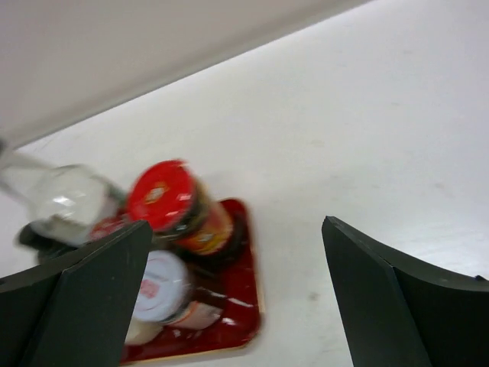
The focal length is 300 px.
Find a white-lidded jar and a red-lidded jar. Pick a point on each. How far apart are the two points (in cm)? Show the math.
White-lidded jar: pixel (177, 297), depth ≈ 25.4 cm
Red-lidded jar: pixel (166, 198), depth ≈ 25.1 cm
Difference in the image plane ≈ 8.5 cm
Depth difference = 25.4 - 25.1 = 0.3 cm
Straight-line distance = √(difference in the image plane² + depth difference²) = √(8.5² + 0.3²) = 8.5 cm
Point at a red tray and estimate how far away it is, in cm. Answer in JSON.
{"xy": [238, 325], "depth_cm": 30.6}
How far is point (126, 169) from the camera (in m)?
0.508
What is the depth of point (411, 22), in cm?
42.5
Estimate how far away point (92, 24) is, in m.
0.502
